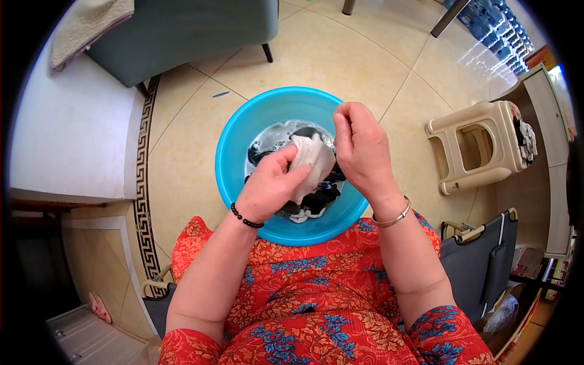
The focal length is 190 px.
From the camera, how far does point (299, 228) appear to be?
18.30 inches

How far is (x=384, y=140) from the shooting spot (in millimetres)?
198

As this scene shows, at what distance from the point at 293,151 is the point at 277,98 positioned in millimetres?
234

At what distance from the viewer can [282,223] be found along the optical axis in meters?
0.441

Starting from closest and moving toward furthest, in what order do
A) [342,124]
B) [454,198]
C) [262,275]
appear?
[342,124] < [262,275] < [454,198]

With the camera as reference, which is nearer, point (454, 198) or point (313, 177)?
point (313, 177)

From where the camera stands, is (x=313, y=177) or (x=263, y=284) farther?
(x=263, y=284)

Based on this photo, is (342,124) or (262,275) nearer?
(342,124)

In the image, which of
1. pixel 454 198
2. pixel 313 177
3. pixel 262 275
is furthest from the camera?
pixel 454 198

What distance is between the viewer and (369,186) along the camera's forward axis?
0.684 ft

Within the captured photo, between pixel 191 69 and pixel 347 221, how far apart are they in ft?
3.494

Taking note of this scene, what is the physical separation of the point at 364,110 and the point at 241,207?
0.189m

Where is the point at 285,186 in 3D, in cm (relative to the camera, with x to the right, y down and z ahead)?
(-1.3, 0.3, 22.5)

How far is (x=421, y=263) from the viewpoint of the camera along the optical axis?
20.6 centimetres

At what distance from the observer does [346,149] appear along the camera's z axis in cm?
21.0

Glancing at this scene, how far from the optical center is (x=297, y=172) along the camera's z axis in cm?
23.8

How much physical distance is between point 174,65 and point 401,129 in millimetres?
1307

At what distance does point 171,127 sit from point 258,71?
0.504 m

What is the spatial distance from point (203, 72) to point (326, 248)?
99.1cm

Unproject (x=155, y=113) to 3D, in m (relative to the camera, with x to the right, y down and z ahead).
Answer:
(-0.756, -0.377, 0.744)

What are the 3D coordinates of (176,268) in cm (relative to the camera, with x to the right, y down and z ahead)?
(-21.1, 15.1, 25.8)

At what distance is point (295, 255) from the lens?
392 mm

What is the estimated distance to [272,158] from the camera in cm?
23.6
